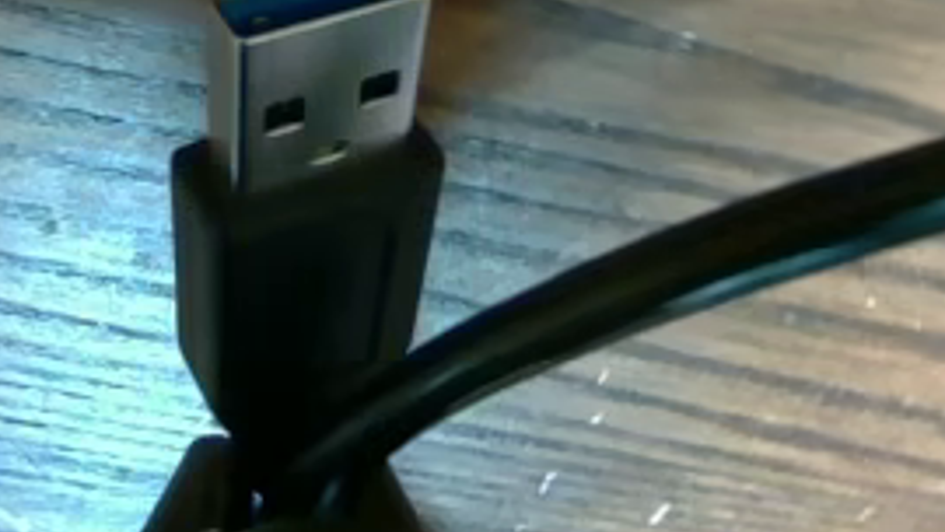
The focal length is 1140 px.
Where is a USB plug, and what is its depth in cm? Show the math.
Position in the image: (320, 113)
Endpoints: (176, 210), (435, 199)
Apparent size = √((435 − 176)² + (210 − 199)²) = 259 px
True size ≈ 1.9 cm
Distance from the camera = focal length × true size ÷ apparent size = 1140 × 1.9 ÷ 259 = 8.4 cm
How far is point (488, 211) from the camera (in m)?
0.094
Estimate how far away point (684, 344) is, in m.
0.102
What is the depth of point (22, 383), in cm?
10.6
